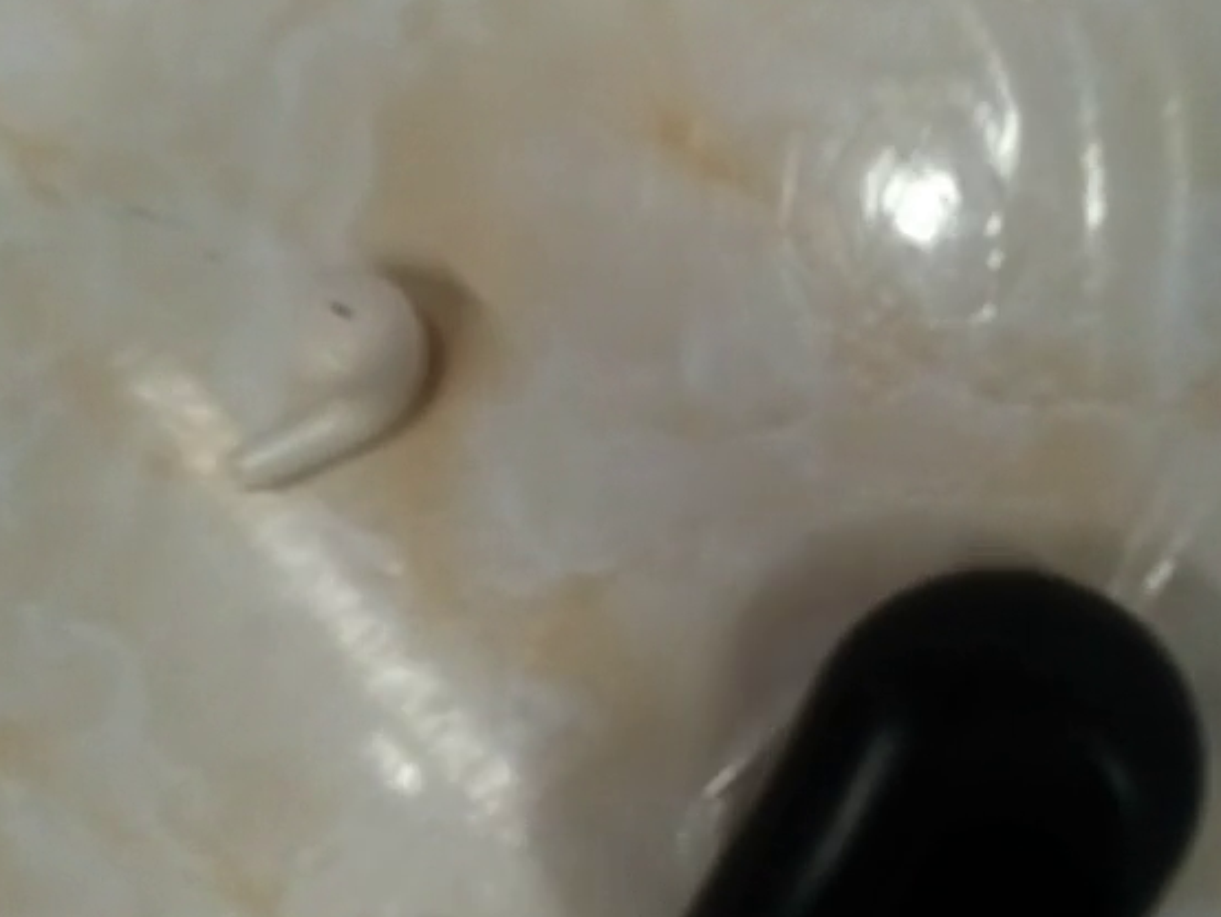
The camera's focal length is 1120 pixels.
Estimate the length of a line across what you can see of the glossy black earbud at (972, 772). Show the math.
Real size ≈ 4.0 cm
Edge pixels: (774, 772), (1202, 772)
Apparent size = 1202 - 774 = 428 px
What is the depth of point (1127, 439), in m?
0.112
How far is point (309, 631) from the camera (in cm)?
12.8
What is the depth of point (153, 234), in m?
0.134
